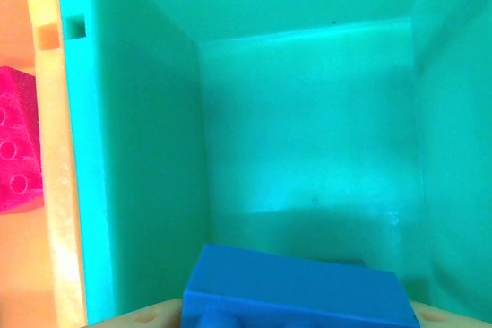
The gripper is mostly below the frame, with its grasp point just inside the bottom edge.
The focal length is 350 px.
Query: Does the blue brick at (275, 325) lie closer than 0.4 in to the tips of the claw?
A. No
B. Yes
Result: A.
